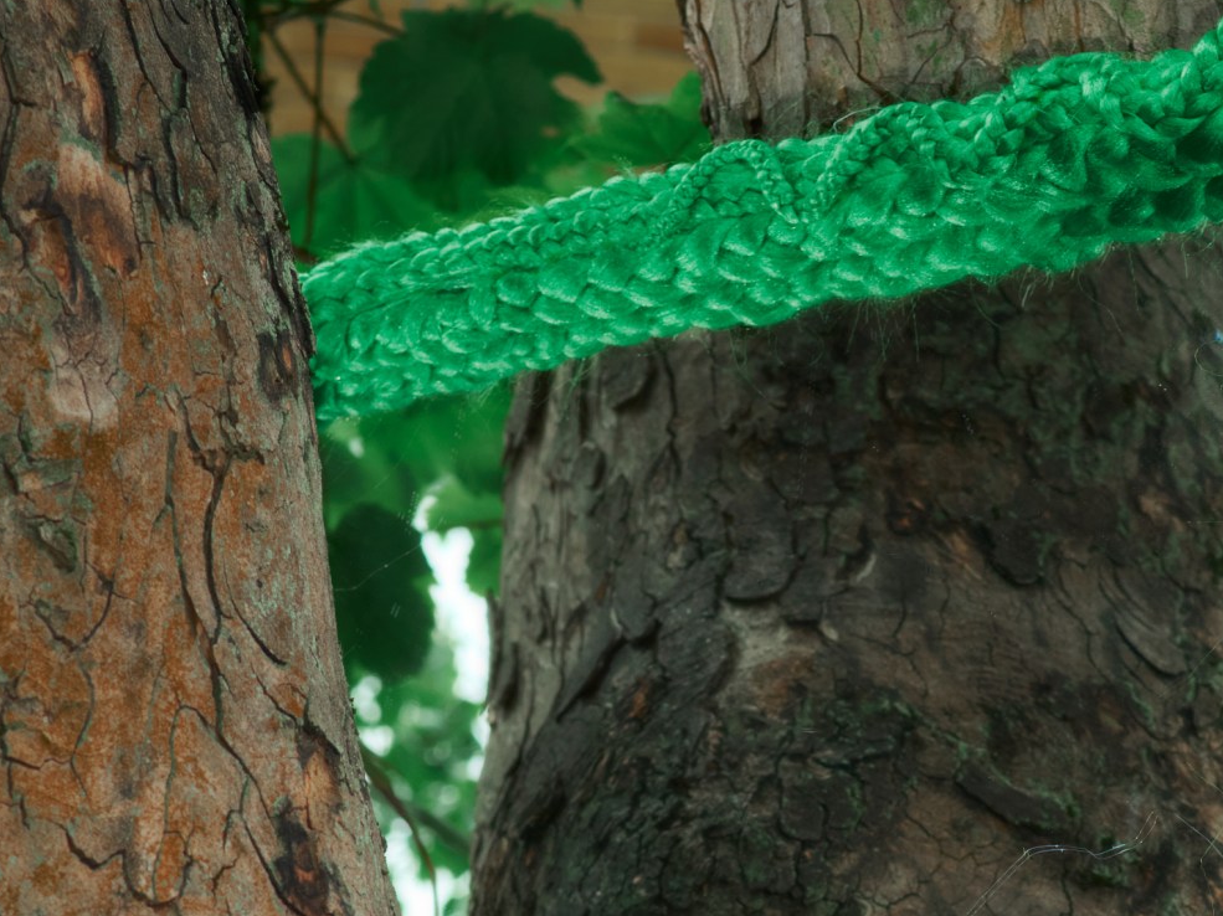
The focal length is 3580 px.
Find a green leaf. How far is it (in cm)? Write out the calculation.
Pixel: (467, 99)
Edge pixels: (353, 142), (586, 50)
Span in pixels = √((586 - 353)² + (142 - 50)²) = 251 px
True span ≈ 12.9 cm
Distance from the camera = focal length × true span / span in pixels = 3580 × 12.9 / 251 = 184.0 cm
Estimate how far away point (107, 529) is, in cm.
93.1
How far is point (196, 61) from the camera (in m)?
0.970
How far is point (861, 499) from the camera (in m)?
1.338
